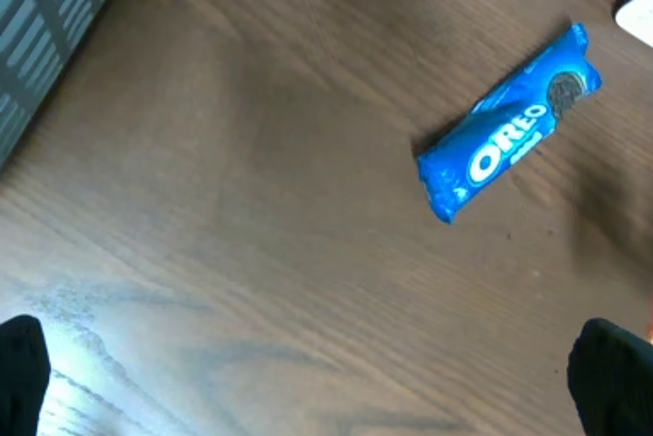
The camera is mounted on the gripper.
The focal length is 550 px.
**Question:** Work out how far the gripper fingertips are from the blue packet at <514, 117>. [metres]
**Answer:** approx 0.359 metres

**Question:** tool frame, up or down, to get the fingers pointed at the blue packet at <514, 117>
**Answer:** down

